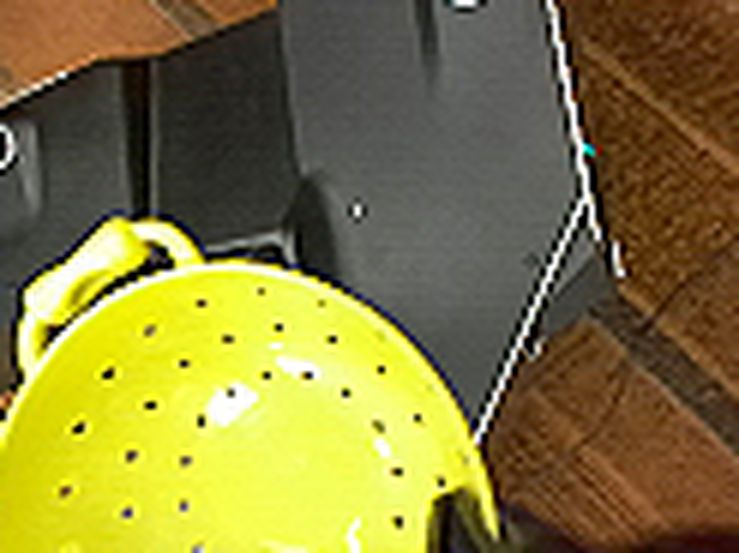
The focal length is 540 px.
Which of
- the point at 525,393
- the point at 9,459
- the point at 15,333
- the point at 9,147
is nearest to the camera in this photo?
the point at 9,459

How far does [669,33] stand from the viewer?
615 millimetres

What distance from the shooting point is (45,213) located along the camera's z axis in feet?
1.969

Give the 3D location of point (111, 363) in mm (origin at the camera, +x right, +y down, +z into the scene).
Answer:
(-70, 24, 150)

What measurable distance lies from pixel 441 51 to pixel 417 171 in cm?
9.8

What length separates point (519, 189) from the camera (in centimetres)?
39.9

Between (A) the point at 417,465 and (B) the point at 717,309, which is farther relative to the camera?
(B) the point at 717,309

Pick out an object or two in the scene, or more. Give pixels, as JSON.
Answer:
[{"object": "yellow bowl", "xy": [231, 429]}]

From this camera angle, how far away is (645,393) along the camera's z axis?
2.107ft

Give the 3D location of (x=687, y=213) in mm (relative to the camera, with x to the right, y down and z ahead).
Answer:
(373, -74, 623)

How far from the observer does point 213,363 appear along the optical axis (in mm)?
162

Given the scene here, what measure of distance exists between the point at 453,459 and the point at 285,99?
0.436m

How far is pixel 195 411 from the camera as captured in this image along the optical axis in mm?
161

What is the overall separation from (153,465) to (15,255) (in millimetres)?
563

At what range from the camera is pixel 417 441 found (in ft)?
0.517

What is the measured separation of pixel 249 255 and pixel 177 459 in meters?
0.315

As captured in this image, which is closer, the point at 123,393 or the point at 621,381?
the point at 123,393

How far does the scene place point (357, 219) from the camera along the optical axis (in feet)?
1.448
